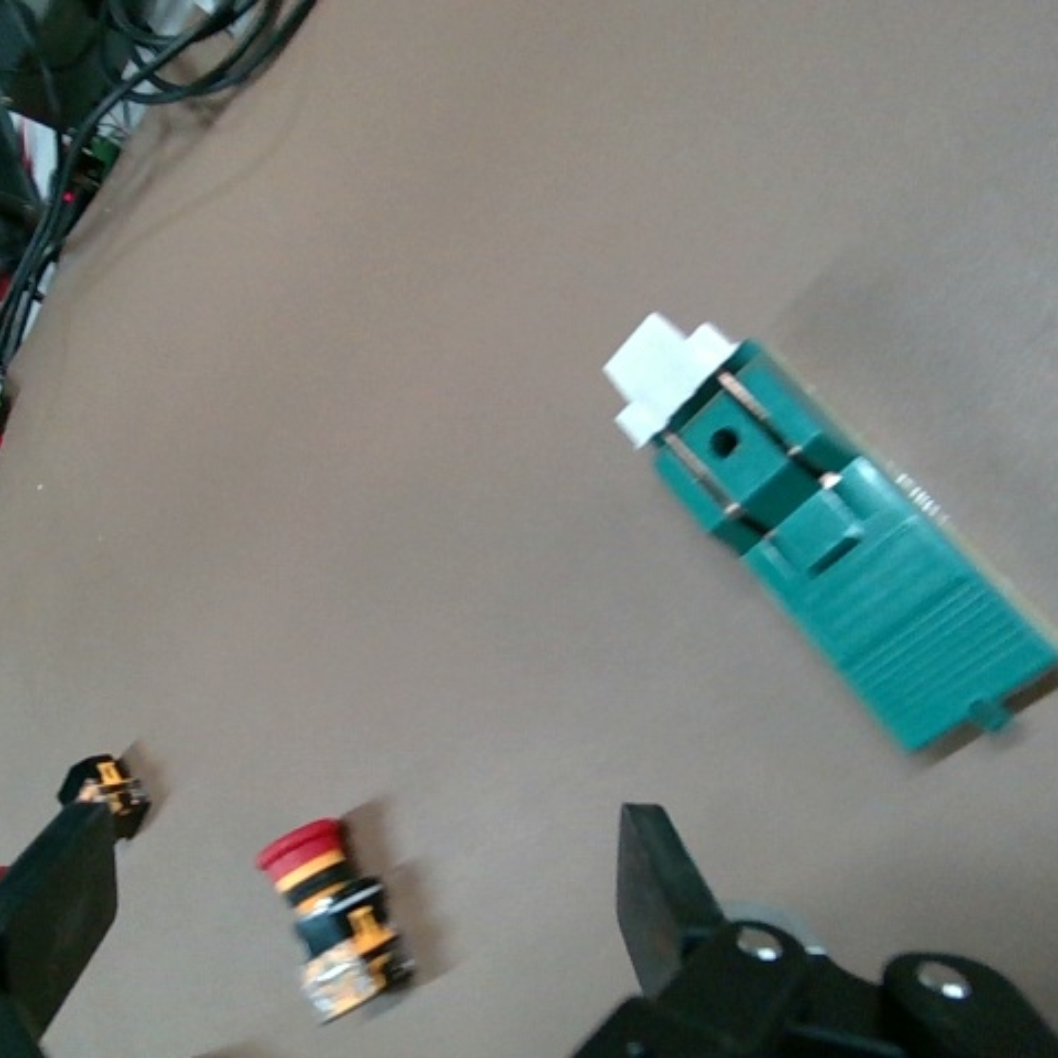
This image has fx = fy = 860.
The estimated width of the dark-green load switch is 4.2cm.
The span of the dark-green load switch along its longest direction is 14.0cm.
